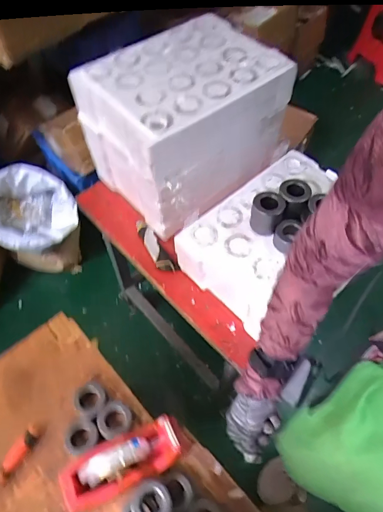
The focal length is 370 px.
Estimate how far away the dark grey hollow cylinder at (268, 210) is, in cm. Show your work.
Endpoints: (268, 191), (268, 235)
Actual size ≈ 8.9 cm
Apparent size = 235 − 191 = 44 px
Distance from the camera = focal length × actual size ÷ apparent size = 370 × 8.9 ÷ 44 = 74.8 cm
